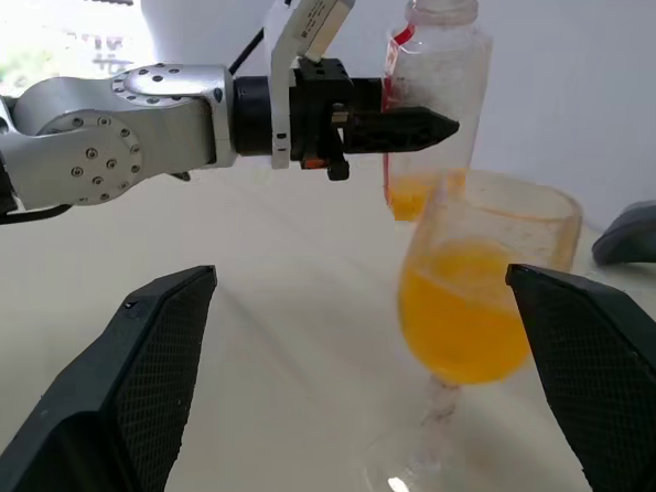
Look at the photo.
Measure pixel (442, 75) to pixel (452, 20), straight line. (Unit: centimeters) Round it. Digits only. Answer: 3
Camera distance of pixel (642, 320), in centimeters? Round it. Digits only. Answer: 7
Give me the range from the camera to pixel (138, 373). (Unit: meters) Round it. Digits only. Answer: 0.06
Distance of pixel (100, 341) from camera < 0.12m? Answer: yes
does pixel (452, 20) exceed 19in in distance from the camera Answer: no
